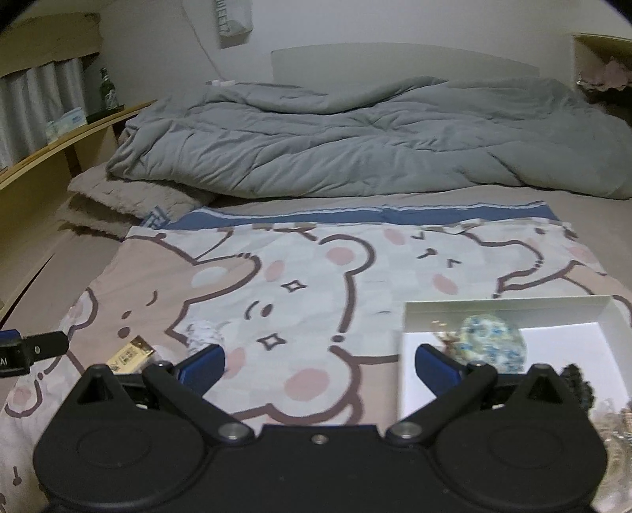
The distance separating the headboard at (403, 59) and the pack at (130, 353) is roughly 1211 mm.
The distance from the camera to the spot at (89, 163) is 842 mm.
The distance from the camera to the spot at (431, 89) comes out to 809 mm.
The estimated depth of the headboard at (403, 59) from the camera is 868 mm.
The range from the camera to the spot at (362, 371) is 305 mm.
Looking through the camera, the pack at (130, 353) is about 320 mm away.
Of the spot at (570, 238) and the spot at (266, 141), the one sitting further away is the spot at (266, 141).
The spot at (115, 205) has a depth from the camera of 593 mm.
